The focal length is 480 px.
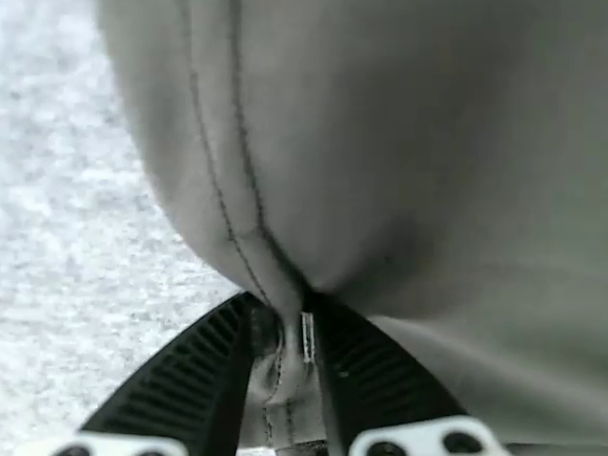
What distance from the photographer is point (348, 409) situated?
8.4 centimetres

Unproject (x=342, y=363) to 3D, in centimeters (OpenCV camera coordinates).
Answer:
(0.8, 2.7, 9.5)

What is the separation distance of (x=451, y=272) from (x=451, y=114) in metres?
0.044

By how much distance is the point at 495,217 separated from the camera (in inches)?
4.68

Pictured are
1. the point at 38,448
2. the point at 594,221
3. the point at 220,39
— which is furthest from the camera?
the point at 594,221

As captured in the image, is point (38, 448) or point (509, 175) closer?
point (38, 448)

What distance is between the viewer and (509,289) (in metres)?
0.127

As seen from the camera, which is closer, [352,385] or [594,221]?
[352,385]

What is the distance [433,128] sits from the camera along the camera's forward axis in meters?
0.106

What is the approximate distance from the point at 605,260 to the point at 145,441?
0.112 meters

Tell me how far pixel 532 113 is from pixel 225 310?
0.081 meters

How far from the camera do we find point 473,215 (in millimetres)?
119

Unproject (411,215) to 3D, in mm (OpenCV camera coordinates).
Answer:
(27, -3, 119)

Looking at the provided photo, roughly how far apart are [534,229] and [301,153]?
0.061 metres

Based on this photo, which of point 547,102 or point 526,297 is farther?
point 526,297

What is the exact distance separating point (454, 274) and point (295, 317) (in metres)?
0.044

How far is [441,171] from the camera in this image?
11.3cm

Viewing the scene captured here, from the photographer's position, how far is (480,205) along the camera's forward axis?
0.385 ft

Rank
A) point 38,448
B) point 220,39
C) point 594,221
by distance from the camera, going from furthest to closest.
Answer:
point 594,221
point 220,39
point 38,448

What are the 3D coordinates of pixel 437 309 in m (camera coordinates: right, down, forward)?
(0.037, 0.022, 0.132)

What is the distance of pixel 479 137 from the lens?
0.107m

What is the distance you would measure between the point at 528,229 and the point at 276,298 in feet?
0.216

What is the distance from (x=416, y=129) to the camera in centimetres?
10.6
